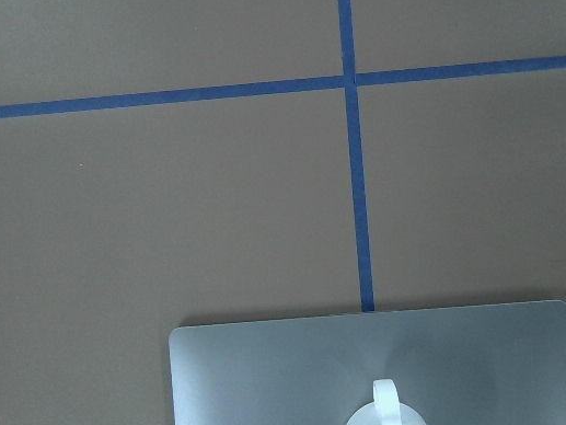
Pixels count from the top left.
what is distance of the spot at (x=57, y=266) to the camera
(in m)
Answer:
The depth is 0.405 m.
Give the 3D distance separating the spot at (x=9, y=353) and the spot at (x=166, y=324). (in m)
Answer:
Looks like 0.130 m.
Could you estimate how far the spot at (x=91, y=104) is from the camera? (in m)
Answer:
About 0.405 m from the camera.
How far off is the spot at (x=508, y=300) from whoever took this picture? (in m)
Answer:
Close to 0.383 m.
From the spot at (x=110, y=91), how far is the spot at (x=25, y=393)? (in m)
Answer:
approx 0.249 m
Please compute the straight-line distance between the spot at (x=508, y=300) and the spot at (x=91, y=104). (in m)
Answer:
Best guess: 0.357 m.
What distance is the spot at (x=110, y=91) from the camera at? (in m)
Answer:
The depth is 0.405 m.
